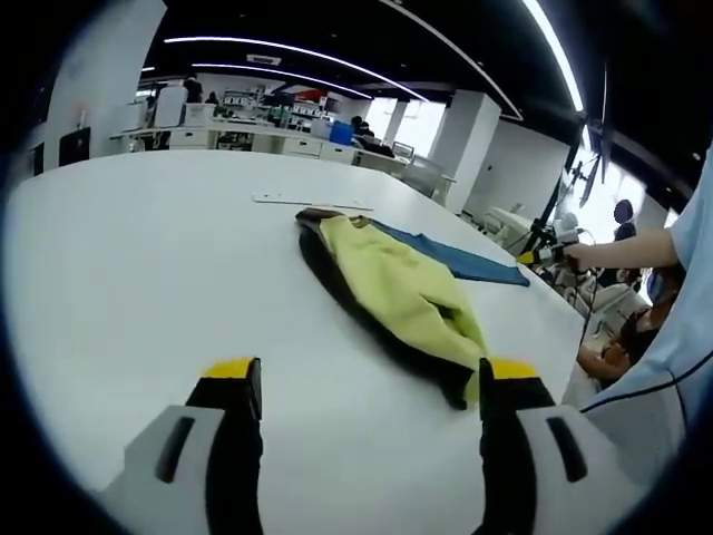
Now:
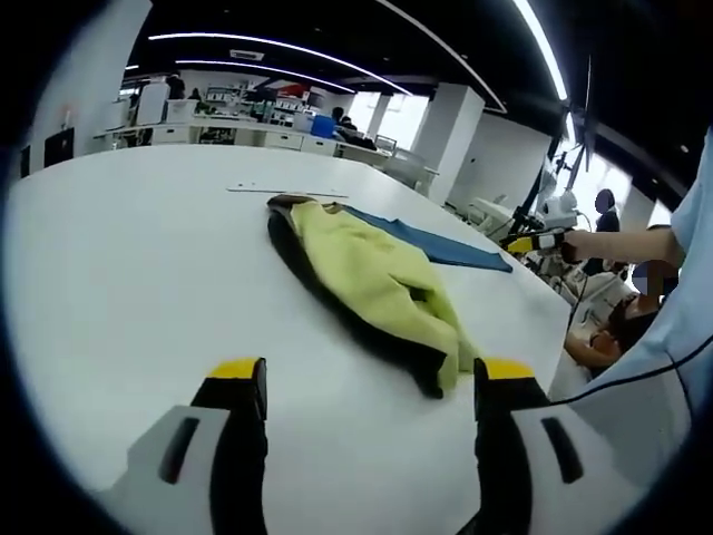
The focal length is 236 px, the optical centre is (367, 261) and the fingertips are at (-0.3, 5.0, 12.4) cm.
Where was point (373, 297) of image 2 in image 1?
[408, 316]
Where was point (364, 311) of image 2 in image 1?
[399, 330]
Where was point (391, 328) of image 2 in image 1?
[426, 347]
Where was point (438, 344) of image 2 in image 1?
[466, 362]
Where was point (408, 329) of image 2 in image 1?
[440, 348]
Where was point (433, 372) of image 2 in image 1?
[461, 387]
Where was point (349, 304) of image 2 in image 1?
[385, 323]
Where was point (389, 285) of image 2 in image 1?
[421, 305]
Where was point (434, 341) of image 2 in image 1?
[463, 359]
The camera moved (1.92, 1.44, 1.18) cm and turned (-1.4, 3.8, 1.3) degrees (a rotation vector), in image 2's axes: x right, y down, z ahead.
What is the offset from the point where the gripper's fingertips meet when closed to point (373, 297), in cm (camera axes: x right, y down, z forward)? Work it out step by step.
Same point in image 1: (408, 316)
Lens distortion: small
Corrected for the turn = (408, 316) rotated by (1.4, -3.8, -1.3) degrees = (393, 309)
Parallax in x = 393 - 373 = 20 px
Pixels from centre = 393 - 367 = 26 px
Depth = (focal length * move right - pixels from centre * move ahead) / parallax = (236 * 1.92 - 26 * 1.18) / 20 = (453.12 - 30.68) / 20 = 422.44 / 20 = 21.1 cm
Right of the camera = (x - centre x) * depth / focal length = (373 - 367) * 21.1 / 236 = 0.5 cm
Down from the camera = (y - centre y) * depth / focal length = (297 - 261) * 21.1 / 236 = 3.2 cm
From the fingertips = (right, down, depth) - fingertips = (0.5, 3.2, 21.1) - (-0.3, 5.0, 12.4) = (0.8, -1.8, 8.7) cm
Would closing now pinch that exact spot? no
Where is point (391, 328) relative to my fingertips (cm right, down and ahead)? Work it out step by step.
Same point in image 1: (426, 347)
Lens distortion: too large to triangulate
Depth by eye ≈ 18.8 cm
Right of the camera ≈ 2.0 cm
Down from the camera ≈ 5.5 cm
From the fingertips = (right, down, depth) - fingertips = (2.0, 5.5, 18.8) - (-0.3, 5.0, 12.4) = (2.3, 0.5, 6.4) cm
Would closing now pinch that exact spot? no
